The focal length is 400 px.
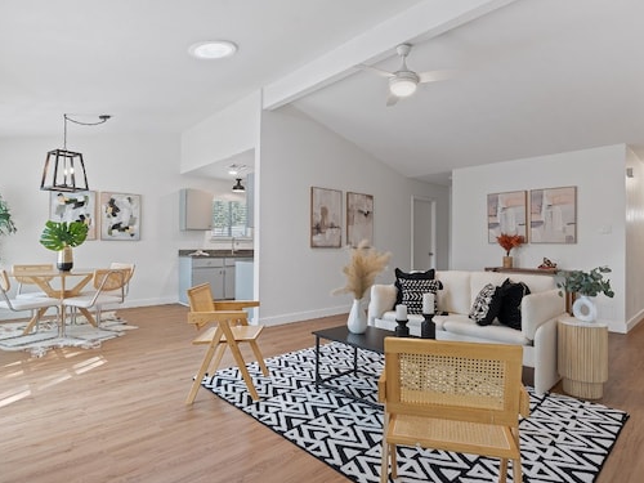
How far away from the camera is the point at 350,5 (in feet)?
10.3

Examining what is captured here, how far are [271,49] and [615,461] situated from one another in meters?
4.00

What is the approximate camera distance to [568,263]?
5.34 meters

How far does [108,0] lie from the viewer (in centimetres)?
265

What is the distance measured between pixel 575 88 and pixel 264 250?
3932mm

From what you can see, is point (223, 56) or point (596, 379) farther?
point (223, 56)

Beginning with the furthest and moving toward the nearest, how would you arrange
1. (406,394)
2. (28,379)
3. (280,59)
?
(280,59), (28,379), (406,394)

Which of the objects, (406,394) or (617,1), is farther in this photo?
(617,1)

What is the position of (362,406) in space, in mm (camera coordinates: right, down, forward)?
(279, 1116, 2721)

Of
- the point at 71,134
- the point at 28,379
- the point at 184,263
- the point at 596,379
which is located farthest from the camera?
the point at 184,263

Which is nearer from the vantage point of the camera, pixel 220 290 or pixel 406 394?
pixel 406 394

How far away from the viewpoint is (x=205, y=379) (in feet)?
10.8

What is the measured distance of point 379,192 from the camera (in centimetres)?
687

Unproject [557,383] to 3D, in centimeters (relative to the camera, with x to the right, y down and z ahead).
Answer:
(185, 111, 307)

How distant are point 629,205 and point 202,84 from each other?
5492mm

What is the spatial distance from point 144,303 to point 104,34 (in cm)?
483

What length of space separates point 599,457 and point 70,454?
275cm

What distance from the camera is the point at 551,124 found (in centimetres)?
473

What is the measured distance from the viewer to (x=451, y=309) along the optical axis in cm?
399

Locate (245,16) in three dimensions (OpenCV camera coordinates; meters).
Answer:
(-0.57, -1.70, 3.09)

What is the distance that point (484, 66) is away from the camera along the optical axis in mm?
3905

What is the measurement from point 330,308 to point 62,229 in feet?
11.5

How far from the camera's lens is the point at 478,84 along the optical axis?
13.9 ft
